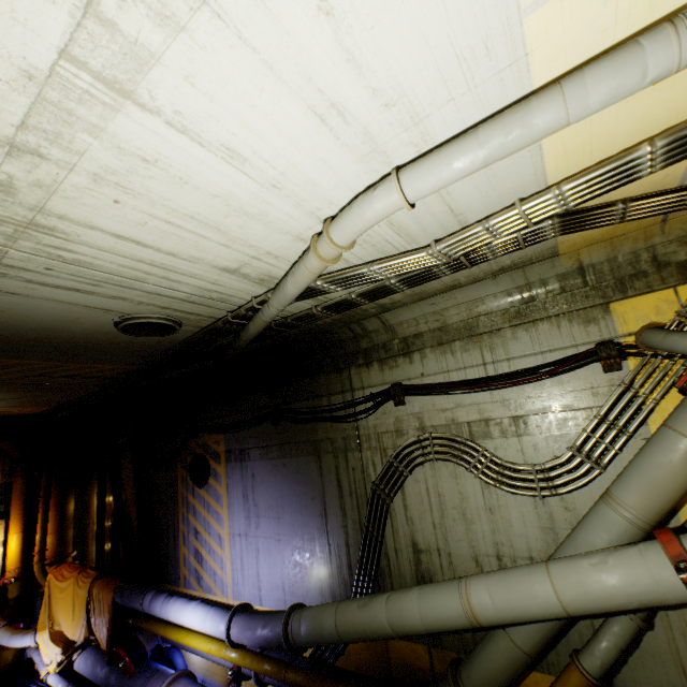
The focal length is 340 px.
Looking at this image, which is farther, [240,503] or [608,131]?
[240,503]

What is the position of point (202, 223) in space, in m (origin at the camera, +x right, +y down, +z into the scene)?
(-1.17, -1.00, 2.86)

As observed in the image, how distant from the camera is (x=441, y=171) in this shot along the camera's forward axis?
228 cm

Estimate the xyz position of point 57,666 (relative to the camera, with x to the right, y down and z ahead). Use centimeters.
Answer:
(-724, 817, 870)

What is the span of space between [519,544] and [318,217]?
5.01 metres

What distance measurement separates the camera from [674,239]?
13.5ft

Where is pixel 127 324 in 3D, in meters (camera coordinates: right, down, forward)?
(-2.93, -0.25, 4.66)

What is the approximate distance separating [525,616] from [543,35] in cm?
492

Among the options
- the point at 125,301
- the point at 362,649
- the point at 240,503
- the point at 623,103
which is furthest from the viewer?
the point at 240,503

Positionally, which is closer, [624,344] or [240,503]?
[624,344]

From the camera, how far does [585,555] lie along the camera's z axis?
355 centimetres

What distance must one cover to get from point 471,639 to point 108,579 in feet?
29.0

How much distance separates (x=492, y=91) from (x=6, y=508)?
52.1 ft

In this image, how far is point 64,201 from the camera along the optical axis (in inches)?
94.7

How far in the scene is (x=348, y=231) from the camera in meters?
2.80

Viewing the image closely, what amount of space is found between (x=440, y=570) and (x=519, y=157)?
5.59 metres

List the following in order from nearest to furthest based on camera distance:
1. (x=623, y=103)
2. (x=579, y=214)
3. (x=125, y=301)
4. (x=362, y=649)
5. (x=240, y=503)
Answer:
(x=623, y=103), (x=579, y=214), (x=125, y=301), (x=362, y=649), (x=240, y=503)

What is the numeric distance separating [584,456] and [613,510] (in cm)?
79

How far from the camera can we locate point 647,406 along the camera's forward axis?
13.5 ft

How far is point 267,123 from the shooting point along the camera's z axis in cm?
203

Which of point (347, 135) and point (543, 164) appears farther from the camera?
point (543, 164)

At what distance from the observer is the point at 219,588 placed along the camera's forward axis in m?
7.98

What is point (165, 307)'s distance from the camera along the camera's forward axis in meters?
4.43
